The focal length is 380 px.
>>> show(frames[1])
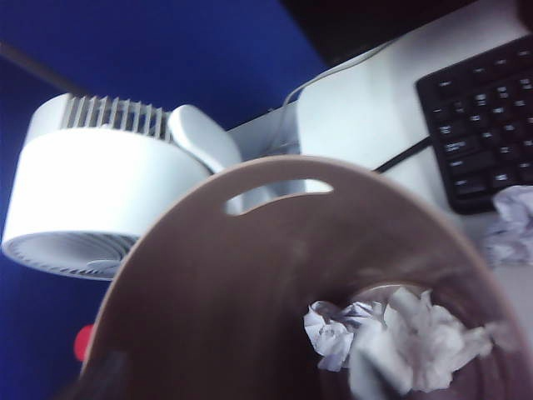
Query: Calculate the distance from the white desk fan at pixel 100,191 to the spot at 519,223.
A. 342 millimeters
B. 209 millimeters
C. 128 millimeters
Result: A
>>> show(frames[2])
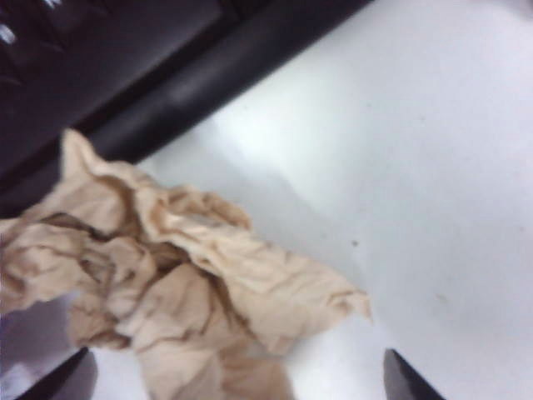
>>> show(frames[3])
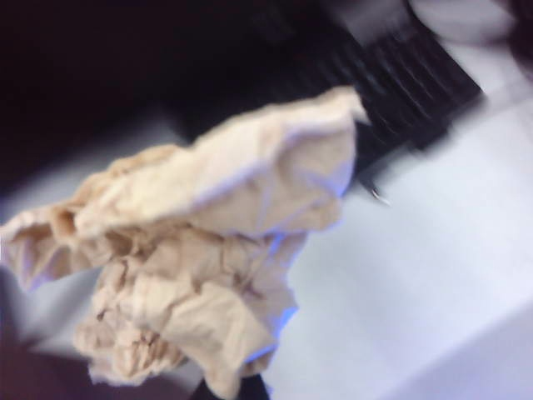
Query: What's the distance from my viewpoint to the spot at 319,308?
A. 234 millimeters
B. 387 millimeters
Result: B
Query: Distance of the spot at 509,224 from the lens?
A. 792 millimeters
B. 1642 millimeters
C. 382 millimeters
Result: C
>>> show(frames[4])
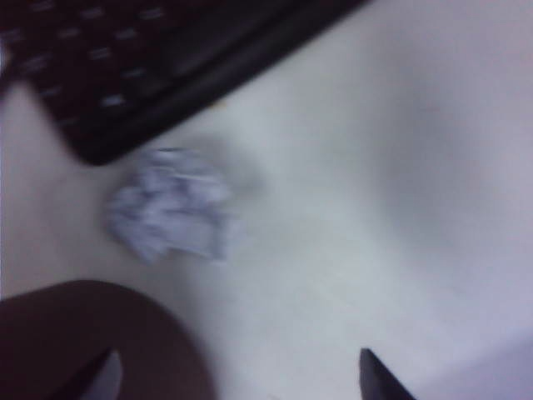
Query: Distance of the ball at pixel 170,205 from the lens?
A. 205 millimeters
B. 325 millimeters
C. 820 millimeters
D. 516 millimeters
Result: A
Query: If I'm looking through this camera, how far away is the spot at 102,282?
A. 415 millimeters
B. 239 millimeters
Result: B
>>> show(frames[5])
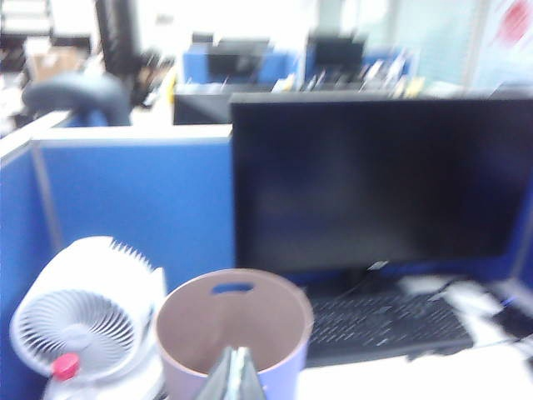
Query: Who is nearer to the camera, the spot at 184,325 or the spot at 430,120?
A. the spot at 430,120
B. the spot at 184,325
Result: B
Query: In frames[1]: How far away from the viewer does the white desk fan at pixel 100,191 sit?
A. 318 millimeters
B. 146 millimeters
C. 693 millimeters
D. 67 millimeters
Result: A
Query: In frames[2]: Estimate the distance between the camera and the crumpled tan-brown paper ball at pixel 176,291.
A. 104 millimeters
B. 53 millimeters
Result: A
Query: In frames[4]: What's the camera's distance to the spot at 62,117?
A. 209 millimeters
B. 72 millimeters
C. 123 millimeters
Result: A
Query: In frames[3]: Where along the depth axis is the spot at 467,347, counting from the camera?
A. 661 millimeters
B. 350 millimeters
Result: B
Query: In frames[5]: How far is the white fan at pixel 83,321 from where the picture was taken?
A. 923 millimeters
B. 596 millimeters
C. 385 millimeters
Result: B
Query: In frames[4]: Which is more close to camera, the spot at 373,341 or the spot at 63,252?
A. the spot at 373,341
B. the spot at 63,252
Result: A
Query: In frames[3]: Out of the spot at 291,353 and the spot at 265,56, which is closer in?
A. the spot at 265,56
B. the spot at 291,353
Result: B
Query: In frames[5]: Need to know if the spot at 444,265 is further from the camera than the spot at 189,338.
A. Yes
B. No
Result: A
